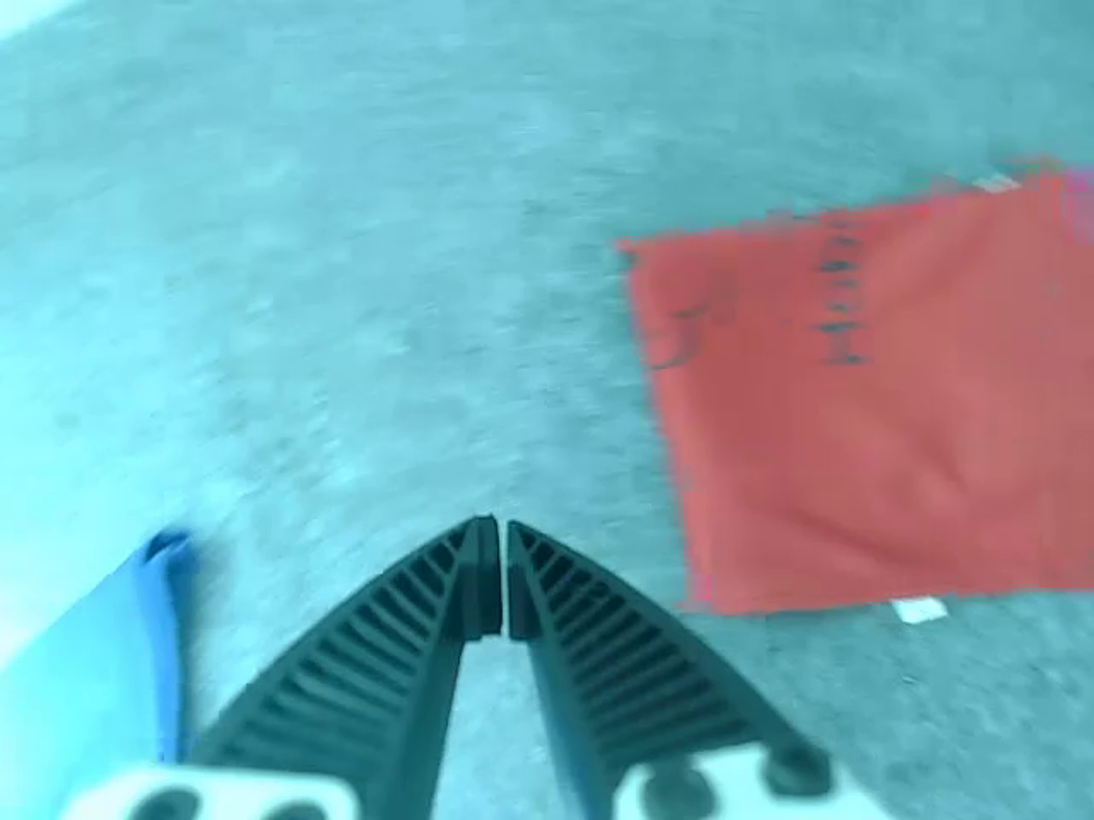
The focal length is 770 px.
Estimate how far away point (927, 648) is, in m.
0.29
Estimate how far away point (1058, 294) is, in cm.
30.3
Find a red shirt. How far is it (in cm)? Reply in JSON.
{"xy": [872, 402], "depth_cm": 29.4}
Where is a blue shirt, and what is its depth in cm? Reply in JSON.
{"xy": [94, 685], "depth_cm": 30.6}
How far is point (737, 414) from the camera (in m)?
0.29
